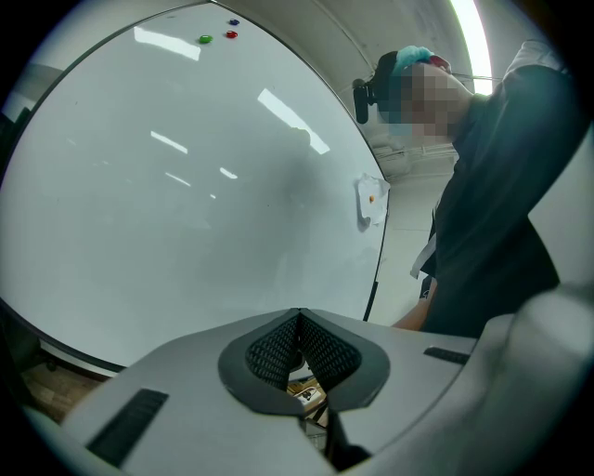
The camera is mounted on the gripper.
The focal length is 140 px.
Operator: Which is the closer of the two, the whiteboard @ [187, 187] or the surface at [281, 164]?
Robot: the whiteboard @ [187, 187]
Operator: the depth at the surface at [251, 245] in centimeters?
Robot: about 24.4 centimetres
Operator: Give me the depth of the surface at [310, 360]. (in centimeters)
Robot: about 8.5 centimetres
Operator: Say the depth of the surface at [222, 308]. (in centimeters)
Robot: about 21.2 centimetres
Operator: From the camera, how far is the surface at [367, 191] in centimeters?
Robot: about 53.7 centimetres
